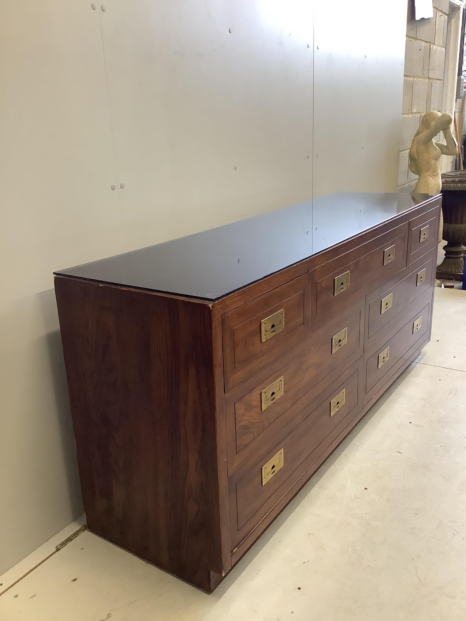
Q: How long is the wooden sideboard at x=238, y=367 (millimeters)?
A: Approx. 1494 millimeters.
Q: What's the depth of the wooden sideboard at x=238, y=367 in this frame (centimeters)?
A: Approx. 227.5 centimeters.
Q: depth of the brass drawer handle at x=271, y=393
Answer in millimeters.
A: Approx. 2456 millimeters.
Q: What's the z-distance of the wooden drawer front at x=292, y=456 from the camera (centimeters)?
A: Approx. 264.7 centimeters.
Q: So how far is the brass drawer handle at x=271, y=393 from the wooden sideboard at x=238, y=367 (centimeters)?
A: Approx. 22.9 centimeters.
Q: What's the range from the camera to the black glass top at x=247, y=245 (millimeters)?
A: Approx. 2734 millimeters.
